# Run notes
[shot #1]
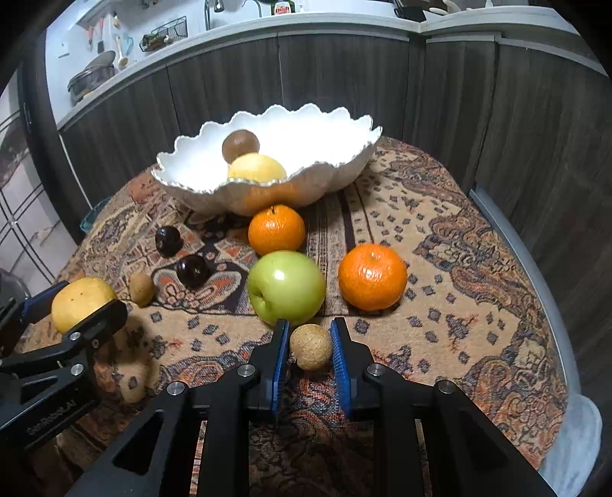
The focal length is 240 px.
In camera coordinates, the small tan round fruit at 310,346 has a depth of 10.2 centimetres.
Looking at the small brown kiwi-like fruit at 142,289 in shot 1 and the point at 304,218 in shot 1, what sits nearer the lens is the small brown kiwi-like fruit at 142,289 in shot 1.
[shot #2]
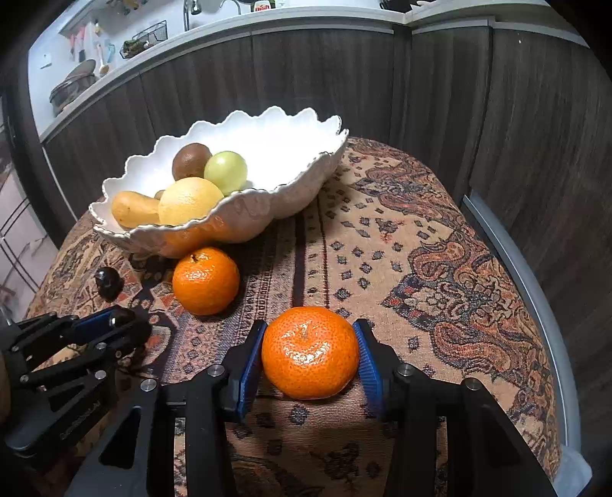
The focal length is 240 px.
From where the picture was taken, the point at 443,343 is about 12.0 centimetres away.
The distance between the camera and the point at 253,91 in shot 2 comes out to 54.3 centimetres.
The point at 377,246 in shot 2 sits 18.0 centimetres from the camera.
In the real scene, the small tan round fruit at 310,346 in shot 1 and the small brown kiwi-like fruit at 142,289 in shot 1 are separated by 15.1 centimetres, point to point.
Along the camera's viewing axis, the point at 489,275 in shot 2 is 15.0 centimetres out.
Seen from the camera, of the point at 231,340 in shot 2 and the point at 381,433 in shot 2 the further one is the point at 231,340 in shot 2.
